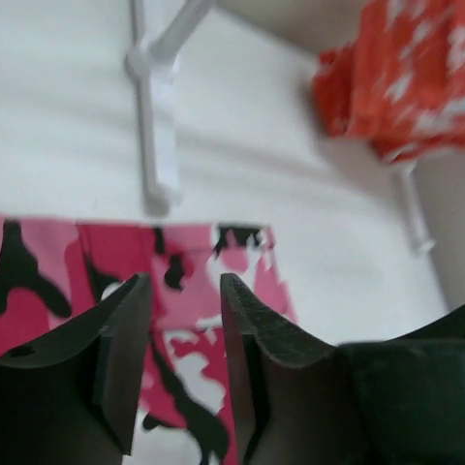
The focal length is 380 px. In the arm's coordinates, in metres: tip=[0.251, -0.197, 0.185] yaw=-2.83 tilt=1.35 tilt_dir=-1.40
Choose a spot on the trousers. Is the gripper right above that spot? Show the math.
Trousers: pixel (113, 247)
Where the gripper would land: (65, 345)
Offset right in the picture ≈ 0.024 m
Offset up in the picture ≈ 0.081 m
Picture right, in the arm's axes = (cos(yaw), sin(yaw)) = (cos(-2.83), sin(-2.83)) = (-0.952, -0.307)
Picture up, in the arm's axes = (-sin(yaw), cos(yaw)) = (0.307, -0.952)
Move = offset right × picture right + offset up × picture up = 0.024 × (-0.952, -0.307) + 0.081 × (0.307, -0.952) = (0.002, -0.084) m
New position = tip + move = (0.251, -0.197) + (0.002, -0.084) = (0.253, -0.281) m
Length of the move = √(0.002² + (-0.084)²) = 0.084 m
Lined up (within 0.02 m)? 0.084 ≥ 0.02, so no
